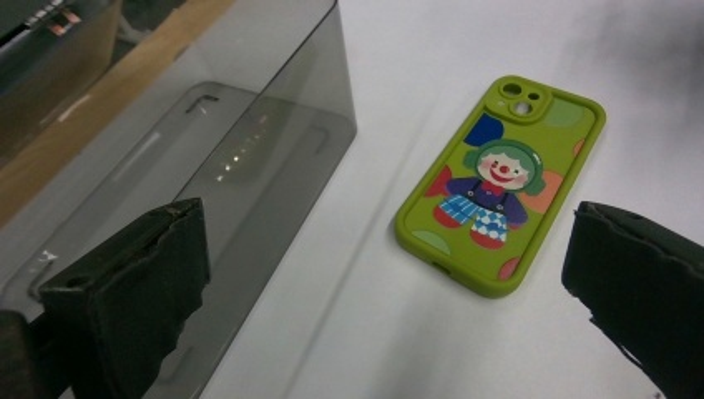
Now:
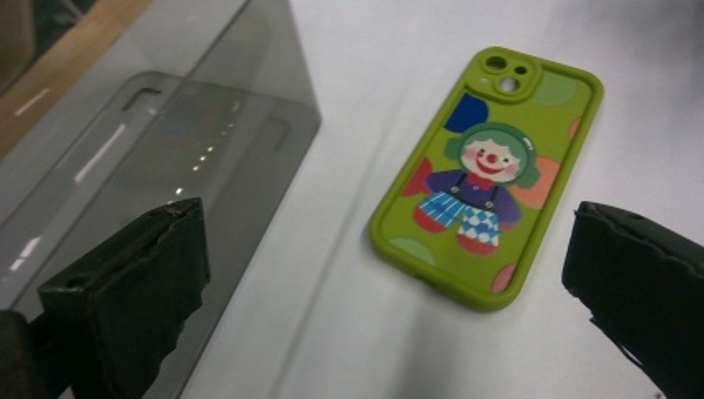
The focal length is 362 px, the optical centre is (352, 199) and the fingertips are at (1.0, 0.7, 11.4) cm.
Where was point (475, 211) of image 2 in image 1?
[487, 212]
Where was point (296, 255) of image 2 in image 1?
[329, 243]
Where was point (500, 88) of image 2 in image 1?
[515, 111]
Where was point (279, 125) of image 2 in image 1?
[320, 132]
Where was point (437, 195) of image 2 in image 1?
[455, 197]
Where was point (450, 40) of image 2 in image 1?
[473, 68]
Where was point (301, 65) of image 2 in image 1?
[343, 82]
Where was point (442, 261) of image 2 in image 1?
[456, 252]
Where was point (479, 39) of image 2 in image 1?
[498, 68]
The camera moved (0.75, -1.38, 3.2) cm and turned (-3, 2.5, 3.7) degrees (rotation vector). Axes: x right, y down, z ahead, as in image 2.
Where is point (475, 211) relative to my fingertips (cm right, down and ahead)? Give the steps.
In image 1: (487, 212)
Lens distortion: small
Without the rotation = (487, 212) rotated by (3, -2.5, -3.7) degrees = (469, 185)
Shift in y = 185 − 211 = -26 px
Pixels from centre = 185 − 199 = -14 px
Depth = (focal length × move down − pixels from centre × move ahead) / shift = (362 × (-1.38) − (-14) × 3.2) / (-26) = (-499.56 − (-44.8)) / (-26) = -454.76 / (-26) = 17.5 cm
Right of the camera = (x − centre x) × depth / focal length = (475 − 352) × 17.5 / 362 = 5.9 cm
Down from the camera = (y − centre y) × depth / focal length = (211 − 199) × 17.5 / 362 = 0.6 cm
From the fingertips = (right, down, depth) − fingertips = (5.9, 0.6, 17.5) − (1.0, 0.7, 11.4) = (4.9, -0.1, 6.1) cm
Between the fingers? no
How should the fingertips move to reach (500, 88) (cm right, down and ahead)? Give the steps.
In image 1: (515, 111)
Lens distortion: small
Without the rotation = (515, 111) rotated by (3, -2.5, -3.7) degrees = (492, 83)
Shift in x = 492 − 500 = -8 px, too small to triangulate
Depth by eye ≈ 20.6 cm
Right of the camera = (x − centre x) × depth / focal length = (500 − 352) × 20.6 / 362 = 8.4 cm
Down from the camera = (y − centre y) × depth / focal length = (88 − 199) × 20.6 / 362 = -6.3 cm
From the fingertips = (right, down, depth) − fingertips = (8.4, -6.3, 20.6) − (1.0, 0.7, 11.4) = (7.4, -7.0, 9.2) cm
Between the fingers? no
